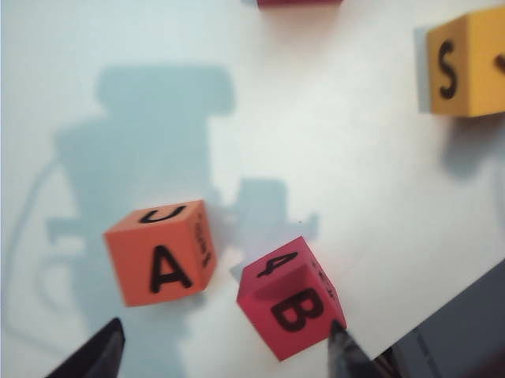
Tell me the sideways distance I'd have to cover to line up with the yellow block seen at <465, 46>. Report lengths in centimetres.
right 11.0

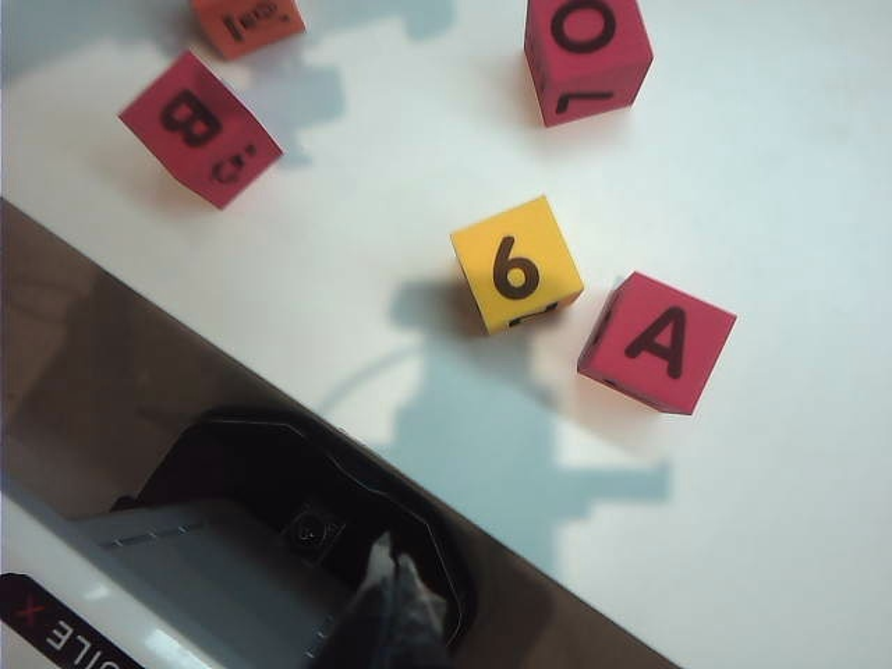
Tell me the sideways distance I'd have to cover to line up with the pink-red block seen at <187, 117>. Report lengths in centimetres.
left 13.0

